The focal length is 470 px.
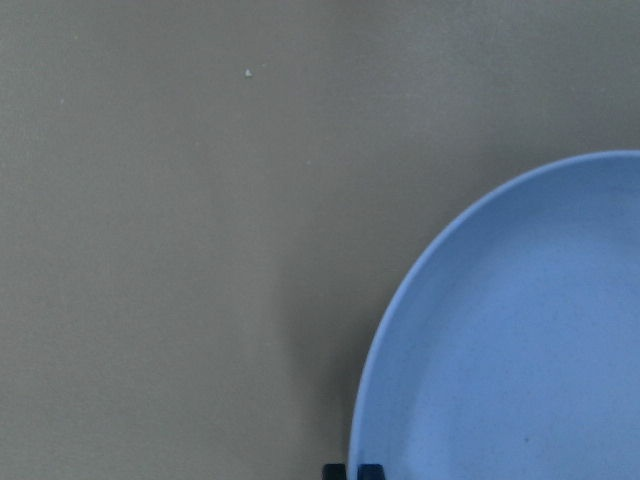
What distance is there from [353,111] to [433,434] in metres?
0.127

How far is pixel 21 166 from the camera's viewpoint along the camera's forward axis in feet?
0.551

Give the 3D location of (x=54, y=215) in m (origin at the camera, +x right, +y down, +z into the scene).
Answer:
(-0.096, -0.010, 0.167)

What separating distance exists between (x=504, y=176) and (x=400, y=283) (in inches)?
2.52

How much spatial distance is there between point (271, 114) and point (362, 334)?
3.65 inches

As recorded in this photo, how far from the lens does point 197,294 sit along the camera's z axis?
0.170 meters

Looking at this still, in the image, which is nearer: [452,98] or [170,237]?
[170,237]

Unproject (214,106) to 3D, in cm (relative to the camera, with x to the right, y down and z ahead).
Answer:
(-4.1, -5.3, 18.1)

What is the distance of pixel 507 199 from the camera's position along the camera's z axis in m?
0.171

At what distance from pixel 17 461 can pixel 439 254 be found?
160 millimetres

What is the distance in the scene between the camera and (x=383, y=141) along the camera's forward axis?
18.8 centimetres

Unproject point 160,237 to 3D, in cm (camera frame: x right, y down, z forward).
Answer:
(-5.9, -0.2, 17.1)

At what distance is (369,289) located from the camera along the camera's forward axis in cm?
17.9

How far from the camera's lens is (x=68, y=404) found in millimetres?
159

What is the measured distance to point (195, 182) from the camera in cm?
17.6

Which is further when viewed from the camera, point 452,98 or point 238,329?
point 452,98

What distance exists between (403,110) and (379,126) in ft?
0.042

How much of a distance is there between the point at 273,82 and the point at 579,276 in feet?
0.470

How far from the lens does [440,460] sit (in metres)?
0.167

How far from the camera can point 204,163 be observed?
0.581ft
